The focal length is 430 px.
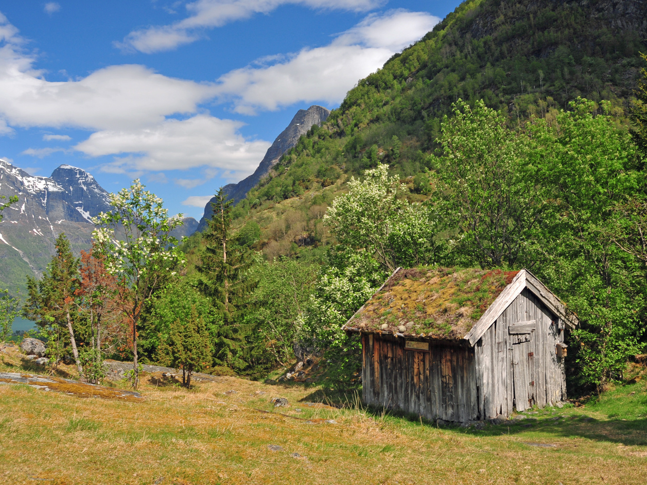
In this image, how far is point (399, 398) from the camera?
53.6 feet

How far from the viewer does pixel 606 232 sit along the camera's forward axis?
16854 mm

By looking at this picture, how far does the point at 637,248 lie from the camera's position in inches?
663

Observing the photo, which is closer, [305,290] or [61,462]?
[61,462]

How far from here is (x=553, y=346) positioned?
1717 centimetres

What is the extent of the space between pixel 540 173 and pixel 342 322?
518 inches

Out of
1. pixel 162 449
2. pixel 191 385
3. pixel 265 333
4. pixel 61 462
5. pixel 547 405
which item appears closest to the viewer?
pixel 61 462

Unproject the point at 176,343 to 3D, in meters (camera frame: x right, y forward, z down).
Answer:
(-8.38, 24.77, 5.76)

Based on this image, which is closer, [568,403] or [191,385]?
[568,403]

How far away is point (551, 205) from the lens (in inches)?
901

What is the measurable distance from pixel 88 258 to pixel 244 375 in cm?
1622

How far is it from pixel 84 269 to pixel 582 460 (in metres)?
33.2

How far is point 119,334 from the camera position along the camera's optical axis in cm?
3488

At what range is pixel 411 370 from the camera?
52.6ft

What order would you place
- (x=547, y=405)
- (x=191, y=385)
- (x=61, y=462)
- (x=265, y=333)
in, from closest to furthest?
(x=61, y=462) → (x=547, y=405) → (x=191, y=385) → (x=265, y=333)

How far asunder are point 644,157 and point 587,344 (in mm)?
12375

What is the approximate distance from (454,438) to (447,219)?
14.4 metres

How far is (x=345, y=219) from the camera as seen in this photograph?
23468mm

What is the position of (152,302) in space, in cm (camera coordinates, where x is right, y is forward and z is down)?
(-832, 2122, 293)

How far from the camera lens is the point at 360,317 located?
18.1 m

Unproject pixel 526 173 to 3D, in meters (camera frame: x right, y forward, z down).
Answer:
(11.14, 23.00, -3.77)

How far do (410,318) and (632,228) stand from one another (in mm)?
10363

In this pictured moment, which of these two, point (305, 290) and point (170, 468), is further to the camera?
point (305, 290)
